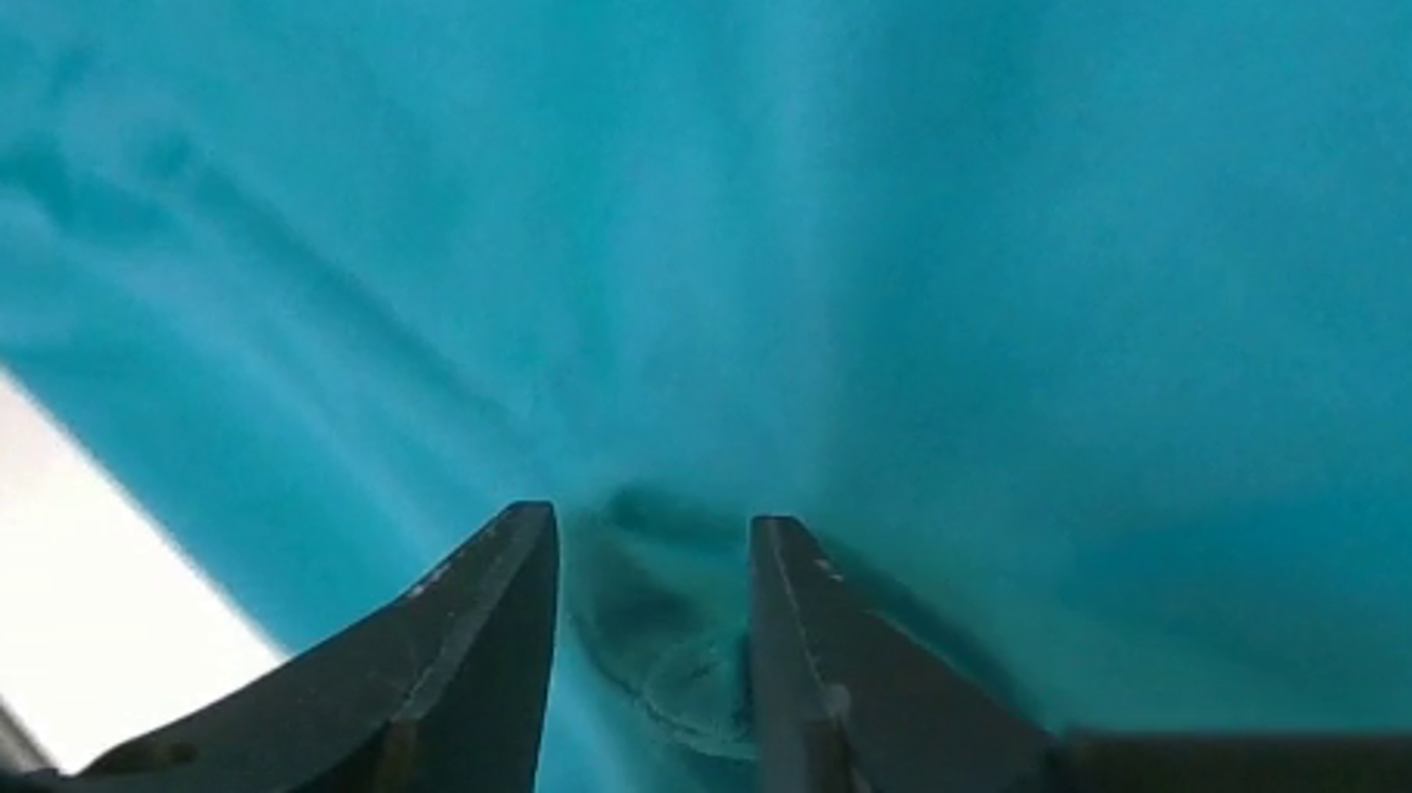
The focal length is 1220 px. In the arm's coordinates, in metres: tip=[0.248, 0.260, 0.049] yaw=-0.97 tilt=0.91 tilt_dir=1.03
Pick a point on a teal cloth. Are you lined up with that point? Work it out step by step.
Teal cloth: at (947, 23)
Spot straight below the gripper: (755, 512)
Error right in the picture ≈ 0.029 m
Error up in the picture ≈ 0.066 m
Picture right, in the arm's axes = (cos(yaw), sin(yaw)) = (cos(-0.97), sin(-0.97)) = (0.565, -0.825)
Picture up, in the arm's axes = (-sin(yaw), cos(yaw)) = (0.825, 0.565)
Move = error right · picture right + error up · picture up = 0.029 · (0.565, -0.825) + 0.066 · (0.825, 0.565) = (0.071, 0.013) m
Target = tip + move = (0.248, 0.260) + (0.071, 0.013) = (0.319, 0.273) m
Distance to move = √(0.071² + 0.013²) = 0.072 m
Lined up (within 0.02 m)? 0.072 ≥ 0.02, so no
